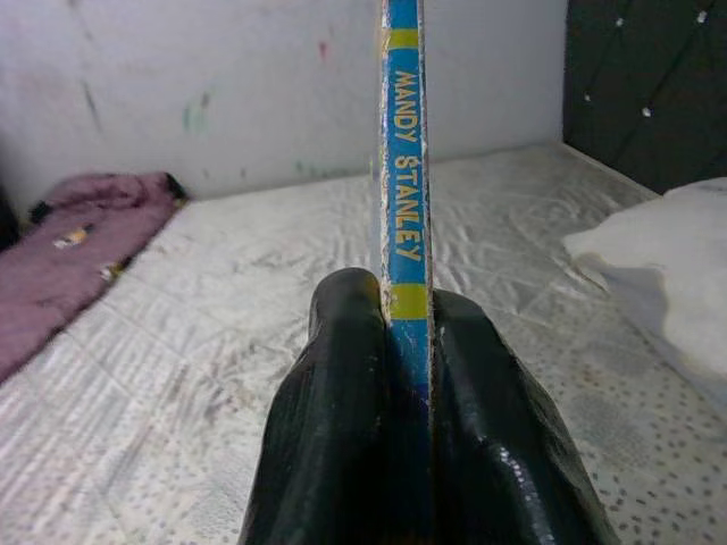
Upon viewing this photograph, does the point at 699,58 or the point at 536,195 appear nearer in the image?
the point at 699,58

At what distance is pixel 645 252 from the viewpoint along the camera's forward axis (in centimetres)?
62.5

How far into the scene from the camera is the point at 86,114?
1383mm

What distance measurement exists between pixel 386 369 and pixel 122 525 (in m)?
0.574

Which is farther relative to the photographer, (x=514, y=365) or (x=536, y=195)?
(x=536, y=195)

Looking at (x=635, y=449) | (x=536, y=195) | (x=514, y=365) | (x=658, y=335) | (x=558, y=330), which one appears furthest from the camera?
(x=536, y=195)

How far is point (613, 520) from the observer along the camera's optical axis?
0.427 metres

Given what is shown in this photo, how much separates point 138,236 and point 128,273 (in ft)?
0.546

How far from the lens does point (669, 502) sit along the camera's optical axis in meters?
0.436

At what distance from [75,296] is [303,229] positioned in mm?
512

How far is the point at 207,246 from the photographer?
3.759ft

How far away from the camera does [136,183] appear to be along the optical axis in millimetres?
1399

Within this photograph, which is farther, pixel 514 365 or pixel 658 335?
pixel 658 335

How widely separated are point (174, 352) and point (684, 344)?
72.6 centimetres

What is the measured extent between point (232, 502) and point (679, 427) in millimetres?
499

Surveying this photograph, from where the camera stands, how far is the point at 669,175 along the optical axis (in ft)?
3.107

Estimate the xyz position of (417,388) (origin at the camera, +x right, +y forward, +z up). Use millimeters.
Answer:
(8, 71, -18)

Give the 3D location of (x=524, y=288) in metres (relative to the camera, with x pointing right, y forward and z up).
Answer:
(0.268, 0.782, -0.027)

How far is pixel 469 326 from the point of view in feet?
0.250

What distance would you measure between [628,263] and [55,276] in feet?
3.859

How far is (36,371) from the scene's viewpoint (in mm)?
792

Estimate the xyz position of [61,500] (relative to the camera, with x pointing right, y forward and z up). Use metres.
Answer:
(-0.359, 0.548, -0.269)

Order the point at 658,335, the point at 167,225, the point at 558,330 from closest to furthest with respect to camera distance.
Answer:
1. the point at 658,335
2. the point at 558,330
3. the point at 167,225
